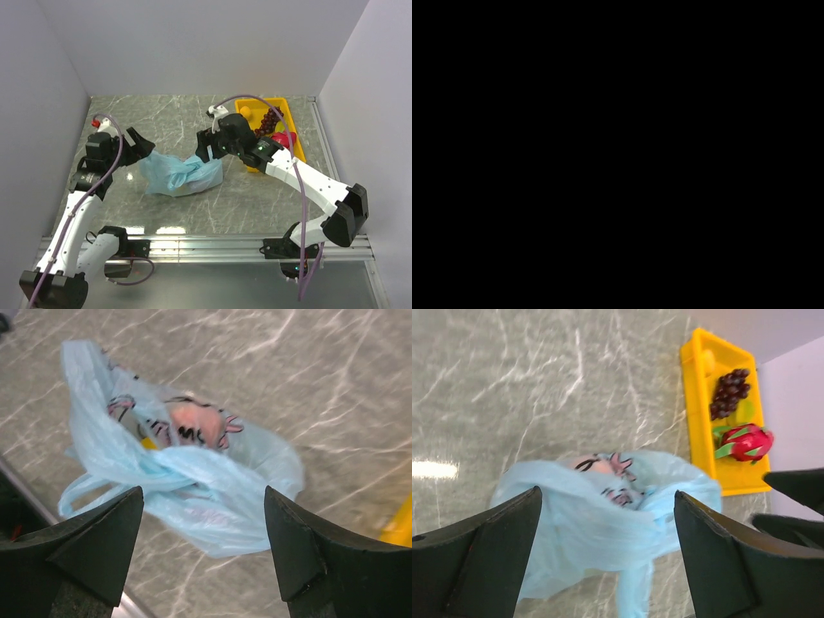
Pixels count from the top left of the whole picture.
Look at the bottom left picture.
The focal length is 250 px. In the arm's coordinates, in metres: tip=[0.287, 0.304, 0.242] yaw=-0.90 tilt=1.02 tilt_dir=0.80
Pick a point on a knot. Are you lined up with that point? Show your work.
Knot: at (156, 465)
Spot straight below the gripper: (226, 494)
Offset right in the image ~ -0.064 m
Offset up in the image ~ 0.027 m
Image right, in the arm's axes = (cos(yaw), sin(yaw)) = (cos(-0.90), sin(-0.90)) = (0.622, -0.783)
Image up, in the arm's axes = (-sin(yaw), cos(yaw)) = (0.783, 0.622)
Move = offset right * image right + offset up * image up = -0.064 * (0.622, -0.783) + 0.027 * (0.783, 0.622) = (-0.019, 0.067) m
Target = tip + move = (0.287, 0.304) + (-0.019, 0.067) = (0.268, 0.371) m
Length of the move = sqrt((-0.019)**2 + 0.067**2) = 0.070 m
Lined up (within 0.02 m)? 0.070 >= 0.02, so no
